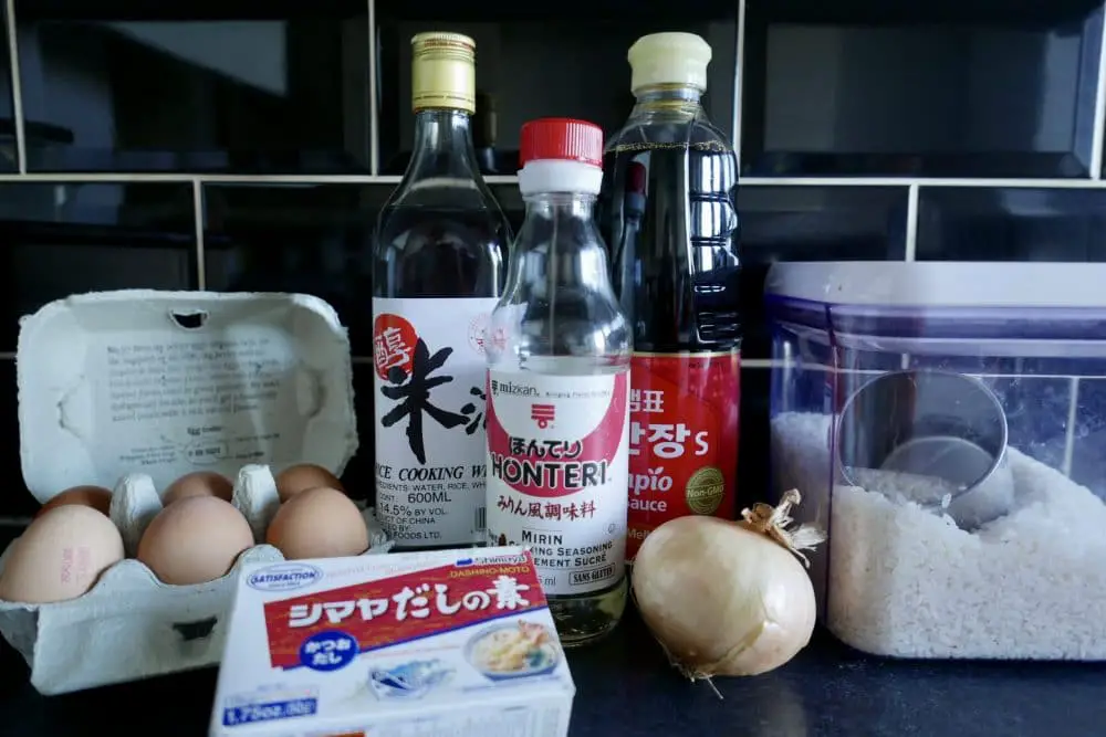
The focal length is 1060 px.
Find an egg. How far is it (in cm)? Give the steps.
Pixel: (195, 540)
Opposite edges: (138, 559), (248, 523)
Size in pixels = √((248 - 138)² + (559 - 523)²) = 116 px
Real size ≈ 4.6 cm
Depth = focal length × real size / size in pixels = 1060 × 4.6 / 116 = 42.0 cm
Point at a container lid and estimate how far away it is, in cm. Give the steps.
Pixel: (179, 386)
Opposite edges: (20, 396), (352, 372)
Size in pixels = √((352 - 20)² + (396 - 372)²) = 333 px
Real size ≈ 17.2 cm
Depth = focal length × real size / size in pixels = 1060 × 17.2 / 333 = 54.8 cm
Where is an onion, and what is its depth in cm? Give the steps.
Pixel: (728, 591)
Opposite edges: (642, 616), (823, 538)
Size in pixels = √((823 - 642)² + (616 - 538)²) = 197 px
Real size ≈ 7.8 cm
Depth = focal length × real size / size in pixels = 1060 × 7.8 / 197 = 42.0 cm
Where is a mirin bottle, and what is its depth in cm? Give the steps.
Pixel: (563, 388)
Opposite edges: (554, 118), (567, 644)
Size in pixels = √((567 - 554)² + (644 - 118)²) = 526 px
Real size ≈ 21.8 cm
Depth = focal length × real size / size in pixels = 1060 × 21.8 / 526 = 43.9 cm
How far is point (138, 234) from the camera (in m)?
0.573
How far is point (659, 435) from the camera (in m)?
0.482
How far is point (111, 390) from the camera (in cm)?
54.1
